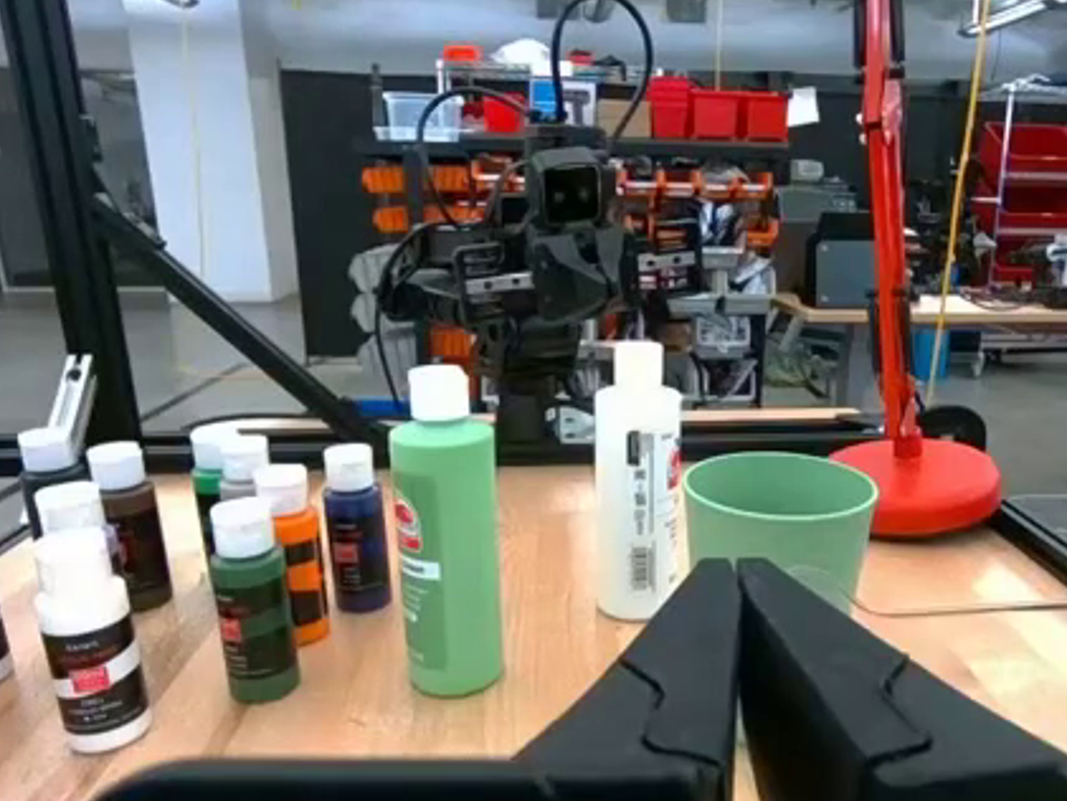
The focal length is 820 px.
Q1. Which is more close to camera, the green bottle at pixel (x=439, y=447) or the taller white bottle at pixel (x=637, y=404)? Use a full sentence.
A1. Between the green bottle at pixel (x=439, y=447) and the taller white bottle at pixel (x=637, y=404), the lens is nearest to the green bottle.

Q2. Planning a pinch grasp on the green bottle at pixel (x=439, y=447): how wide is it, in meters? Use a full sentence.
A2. The span of the green bottle at pixel (x=439, y=447) from edge to edge is 0.047 m.

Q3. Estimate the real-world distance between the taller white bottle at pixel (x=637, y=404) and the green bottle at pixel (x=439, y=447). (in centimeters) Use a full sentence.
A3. The taller white bottle at pixel (x=637, y=404) and the green bottle at pixel (x=439, y=447) are 11.9 cm apart.

